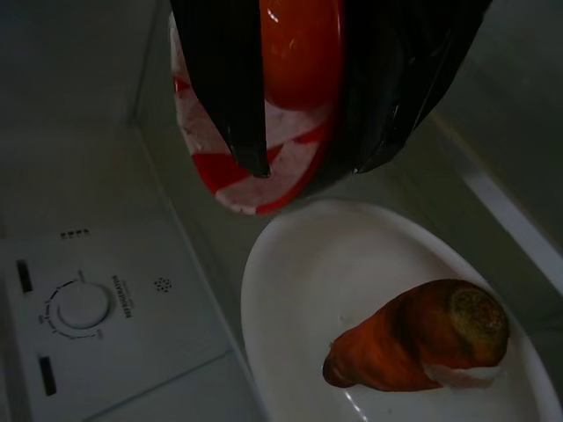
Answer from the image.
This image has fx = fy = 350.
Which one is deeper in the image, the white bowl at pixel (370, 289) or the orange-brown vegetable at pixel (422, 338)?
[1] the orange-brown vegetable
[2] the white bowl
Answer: 2
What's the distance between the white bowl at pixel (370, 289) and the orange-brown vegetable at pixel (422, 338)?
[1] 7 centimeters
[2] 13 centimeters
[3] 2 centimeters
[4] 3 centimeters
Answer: 1
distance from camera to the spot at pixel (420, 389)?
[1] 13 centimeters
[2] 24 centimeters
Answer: 1
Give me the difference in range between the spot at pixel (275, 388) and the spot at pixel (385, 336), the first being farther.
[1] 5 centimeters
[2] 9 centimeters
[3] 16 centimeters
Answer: 2
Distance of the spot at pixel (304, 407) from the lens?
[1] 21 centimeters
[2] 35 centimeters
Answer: 1
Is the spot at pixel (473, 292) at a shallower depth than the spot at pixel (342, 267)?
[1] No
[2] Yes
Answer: 2
